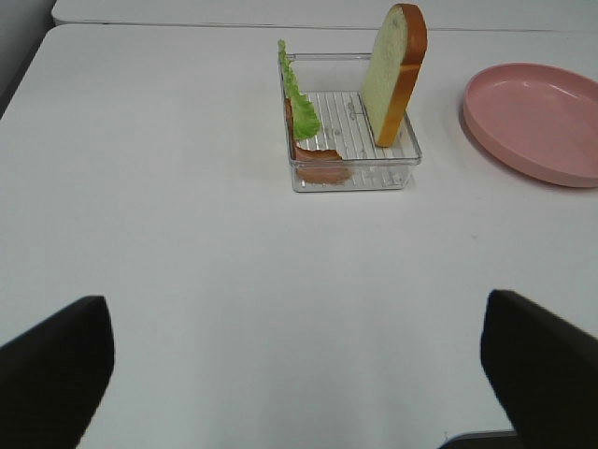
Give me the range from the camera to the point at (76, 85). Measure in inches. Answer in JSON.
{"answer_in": 22.8}
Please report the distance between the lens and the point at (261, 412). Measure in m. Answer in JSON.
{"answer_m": 0.338}
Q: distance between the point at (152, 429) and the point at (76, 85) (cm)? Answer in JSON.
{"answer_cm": 43.3}
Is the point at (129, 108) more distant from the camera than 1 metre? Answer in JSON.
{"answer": false}
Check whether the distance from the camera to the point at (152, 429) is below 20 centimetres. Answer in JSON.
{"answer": false}
